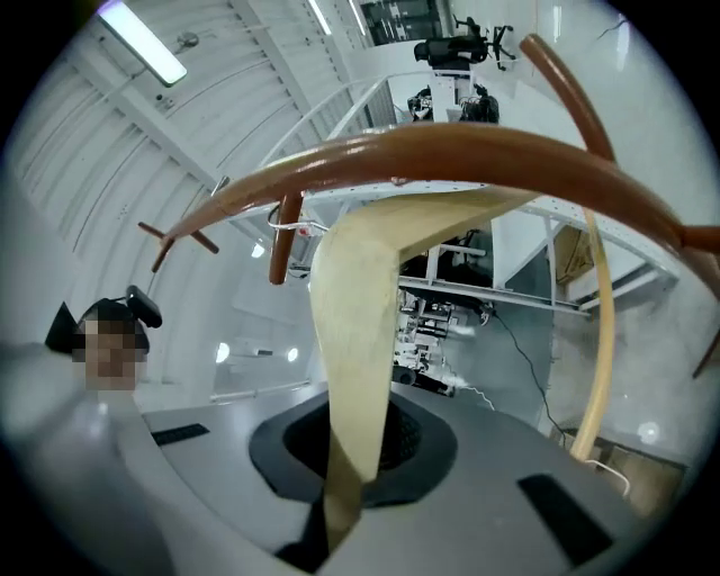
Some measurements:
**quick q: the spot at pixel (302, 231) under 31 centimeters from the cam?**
Nope.

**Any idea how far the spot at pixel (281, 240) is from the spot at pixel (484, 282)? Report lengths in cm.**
~179.0 centimeters.

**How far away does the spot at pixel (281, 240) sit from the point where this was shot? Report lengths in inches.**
~5.0 inches.

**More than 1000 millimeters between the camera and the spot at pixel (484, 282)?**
Yep.

